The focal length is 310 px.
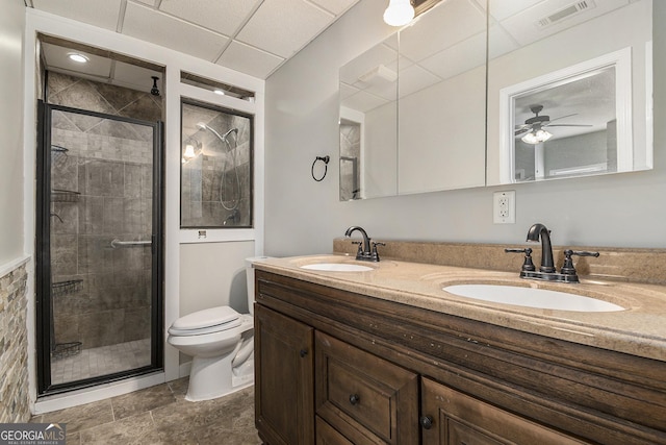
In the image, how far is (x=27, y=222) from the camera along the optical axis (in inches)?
69.7

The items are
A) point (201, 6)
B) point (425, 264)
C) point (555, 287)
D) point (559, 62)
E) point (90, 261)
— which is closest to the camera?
point (555, 287)

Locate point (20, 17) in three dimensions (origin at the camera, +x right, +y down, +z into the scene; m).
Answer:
(-1.68, -1.10, 1.65)

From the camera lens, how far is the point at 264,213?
271 cm

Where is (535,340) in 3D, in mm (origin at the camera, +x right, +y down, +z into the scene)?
(363, 211, 552)

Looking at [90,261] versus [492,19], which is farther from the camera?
[90,261]

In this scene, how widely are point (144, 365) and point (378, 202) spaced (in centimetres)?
202

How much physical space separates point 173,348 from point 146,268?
0.61m

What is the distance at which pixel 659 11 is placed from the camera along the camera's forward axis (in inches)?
34.4

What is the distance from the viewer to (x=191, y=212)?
94.3 inches

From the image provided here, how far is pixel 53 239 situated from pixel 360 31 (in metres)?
2.29

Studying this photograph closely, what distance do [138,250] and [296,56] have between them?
1.85m

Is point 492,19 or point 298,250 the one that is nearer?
point 492,19

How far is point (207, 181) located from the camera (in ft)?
8.20

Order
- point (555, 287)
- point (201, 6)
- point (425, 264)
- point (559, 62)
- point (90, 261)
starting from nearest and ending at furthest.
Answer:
point (555, 287), point (559, 62), point (425, 264), point (201, 6), point (90, 261)

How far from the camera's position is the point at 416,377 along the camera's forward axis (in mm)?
742

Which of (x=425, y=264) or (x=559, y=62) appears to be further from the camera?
(x=425, y=264)

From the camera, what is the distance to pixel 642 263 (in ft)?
2.79

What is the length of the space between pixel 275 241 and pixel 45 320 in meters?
1.51

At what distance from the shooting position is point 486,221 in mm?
1242

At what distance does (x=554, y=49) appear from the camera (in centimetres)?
105

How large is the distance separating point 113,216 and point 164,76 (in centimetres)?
108

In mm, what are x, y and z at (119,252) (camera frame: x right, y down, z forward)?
(-1539, 217, 2215)
